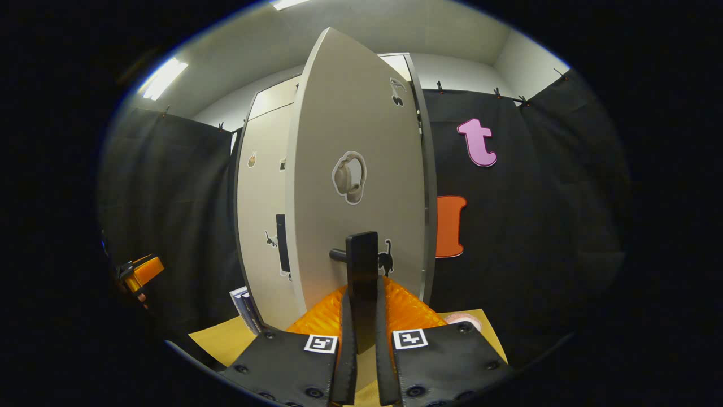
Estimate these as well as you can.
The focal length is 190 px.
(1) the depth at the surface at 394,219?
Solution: 231 mm
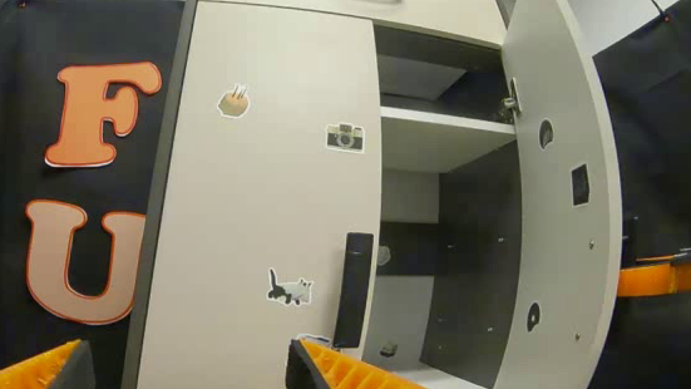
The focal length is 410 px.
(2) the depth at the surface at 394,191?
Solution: 852 mm
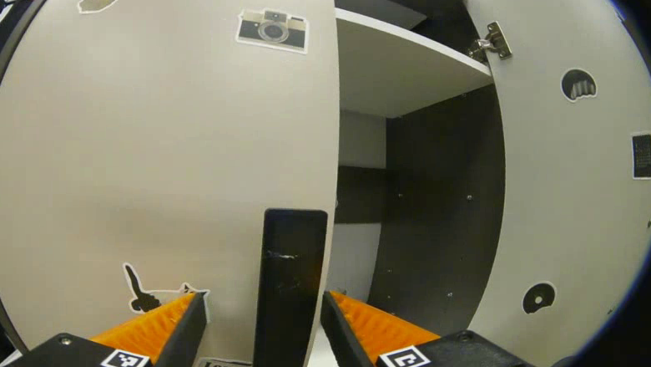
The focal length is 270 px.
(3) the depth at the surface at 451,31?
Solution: 325 mm
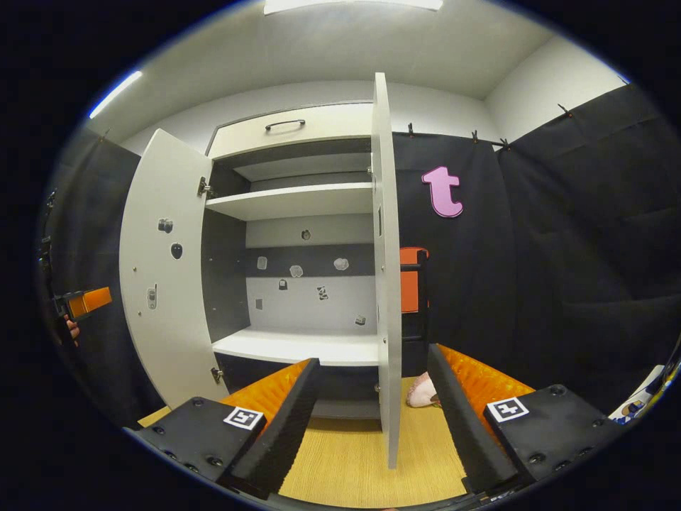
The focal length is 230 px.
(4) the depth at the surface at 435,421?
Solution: 549 mm
